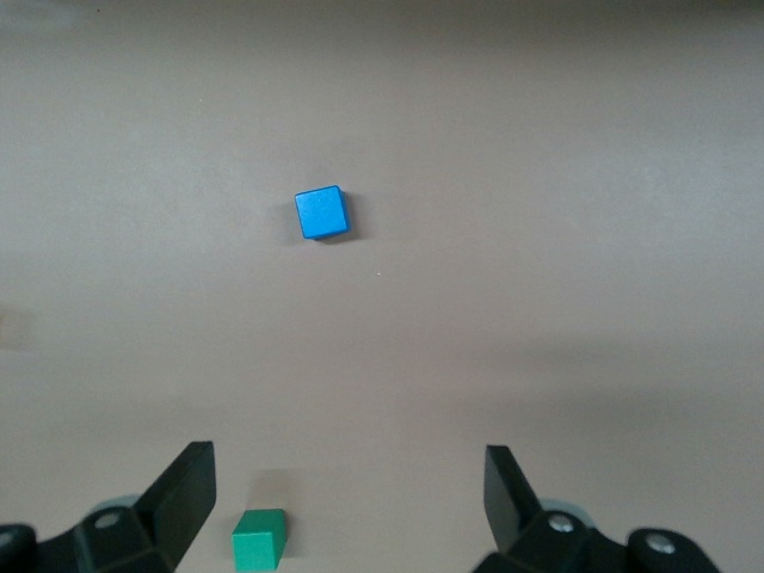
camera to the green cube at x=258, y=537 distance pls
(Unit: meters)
0.552 meters.
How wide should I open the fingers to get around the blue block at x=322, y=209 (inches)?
2.0 inches.
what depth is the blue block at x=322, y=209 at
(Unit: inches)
19.6 inches.
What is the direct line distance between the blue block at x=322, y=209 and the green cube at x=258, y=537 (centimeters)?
39.9 centimeters.
